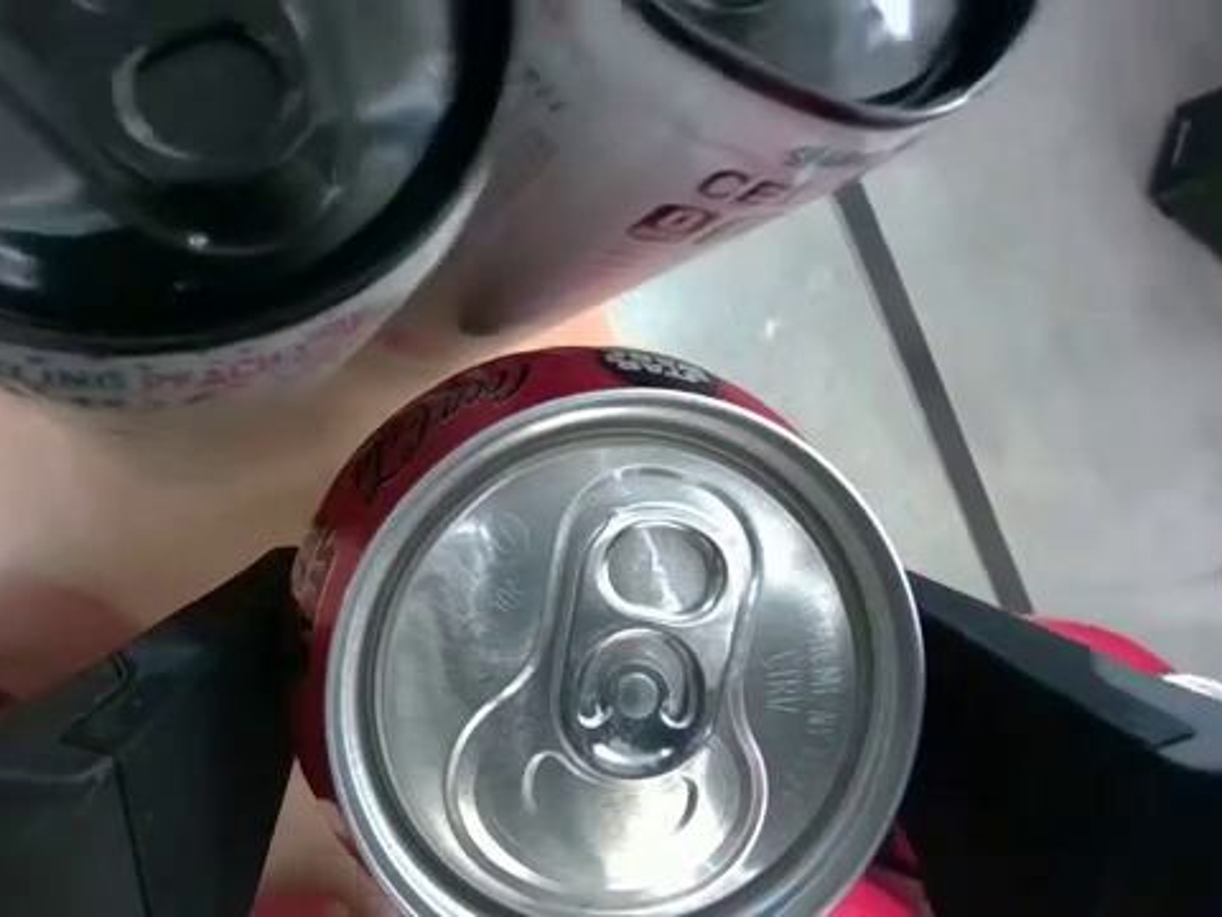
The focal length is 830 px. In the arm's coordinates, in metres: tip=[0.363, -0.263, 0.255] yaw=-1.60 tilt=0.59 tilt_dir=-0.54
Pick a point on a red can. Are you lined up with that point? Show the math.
Red can: at (609, 666)
Spot straight below the gripper: (593, 592)
Offset right in the picture ≈ -0.014 m
Offset up in the picture ≈ -0.005 m
Picture right, in the arm's axes = (cos(yaw), sin(yaw)) = (cos(-1.60), sin(-1.60)) = (-0.029, -1.000)
Picture up, in the arm's axes = (-sin(yaw), cos(yaw)) = (1.000, -0.029)
Move = offset right × picture right + offset up × picture up = -0.014 × (-0.029, -1.000) + (-0.005) × (1.000, -0.029) = (-0.005, 0.014) m
Target = tip + move = (0.363, -0.263) + (-0.005, 0.014) = (0.358, -0.249) m
Distance to move = √((-0.005)² + 0.014²) = 0.015 m
Lined up (within 0.02 m)? 0.015 < 0.02, so yes
